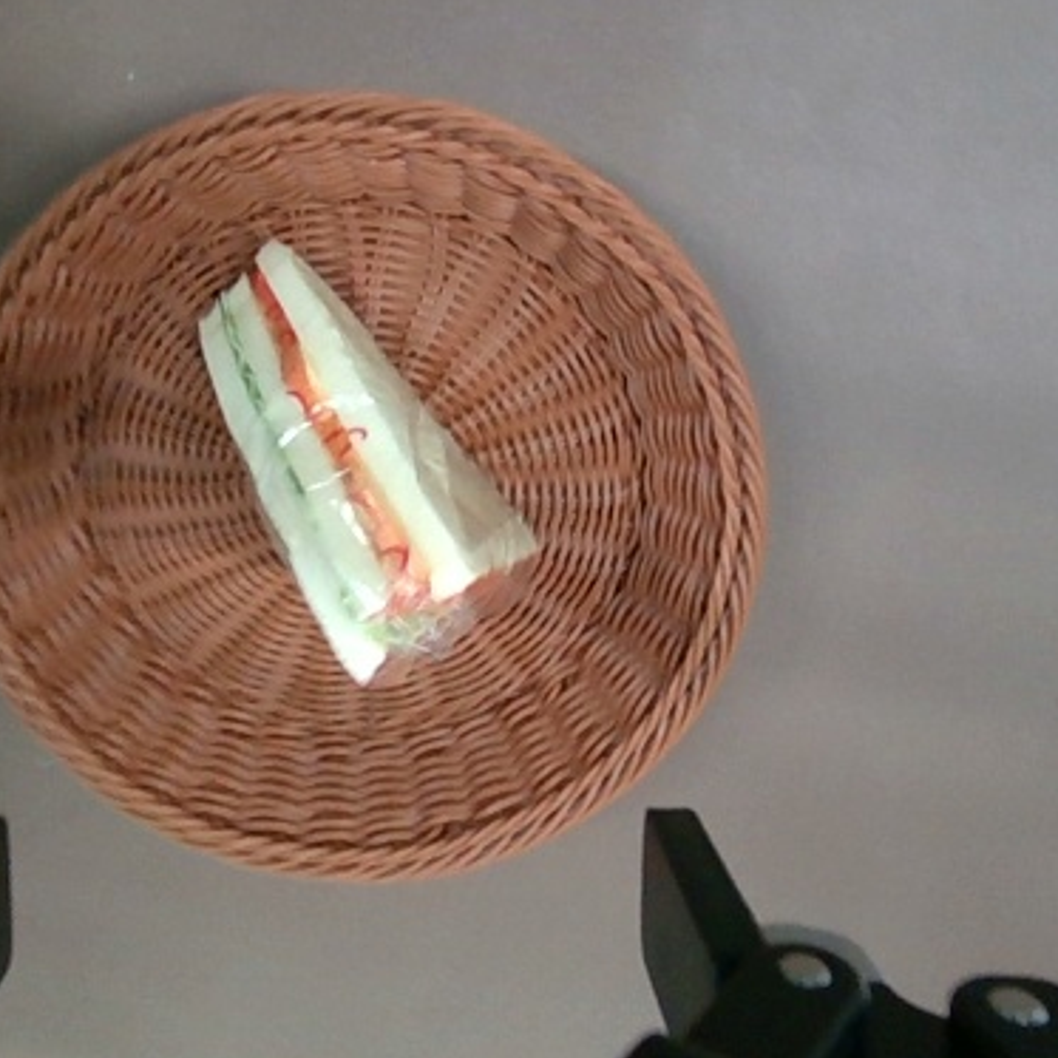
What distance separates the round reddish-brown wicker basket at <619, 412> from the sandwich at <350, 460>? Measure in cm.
13 cm

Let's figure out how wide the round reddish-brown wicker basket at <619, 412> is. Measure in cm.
29 cm

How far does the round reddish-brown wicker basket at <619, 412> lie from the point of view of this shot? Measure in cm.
42 cm

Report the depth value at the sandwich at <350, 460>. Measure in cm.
34 cm

